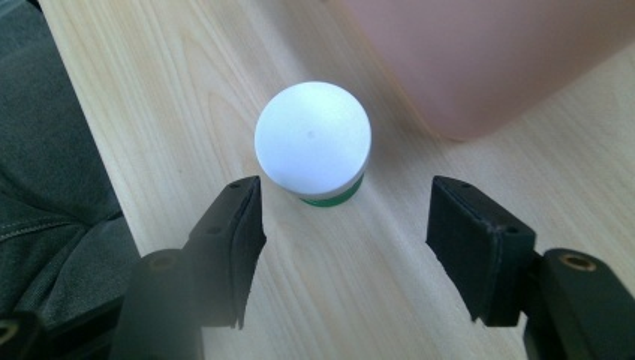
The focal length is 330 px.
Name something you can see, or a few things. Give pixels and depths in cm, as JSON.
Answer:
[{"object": "jar", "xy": [313, 143], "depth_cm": 10.8}]

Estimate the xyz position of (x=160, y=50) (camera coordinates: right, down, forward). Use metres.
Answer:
(-0.089, -0.074, 0.185)

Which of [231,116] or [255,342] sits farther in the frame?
[231,116]

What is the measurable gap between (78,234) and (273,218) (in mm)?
216

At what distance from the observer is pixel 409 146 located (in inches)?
6.39

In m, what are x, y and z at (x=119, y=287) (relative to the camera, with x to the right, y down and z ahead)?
(-0.145, 0.079, 0.236)

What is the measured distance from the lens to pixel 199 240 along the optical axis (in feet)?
0.231

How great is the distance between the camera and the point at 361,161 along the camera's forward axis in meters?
0.106

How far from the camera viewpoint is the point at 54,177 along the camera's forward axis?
271 millimetres

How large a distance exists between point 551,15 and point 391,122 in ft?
0.320

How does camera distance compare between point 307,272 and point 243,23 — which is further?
point 243,23

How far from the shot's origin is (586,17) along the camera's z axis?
162mm

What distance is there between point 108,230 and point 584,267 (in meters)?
0.317

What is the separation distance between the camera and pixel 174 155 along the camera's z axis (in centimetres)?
17.4

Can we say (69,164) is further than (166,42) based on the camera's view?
Yes

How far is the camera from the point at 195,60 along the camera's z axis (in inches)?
7.14

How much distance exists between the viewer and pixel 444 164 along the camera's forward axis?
15.9cm

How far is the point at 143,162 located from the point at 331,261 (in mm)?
113
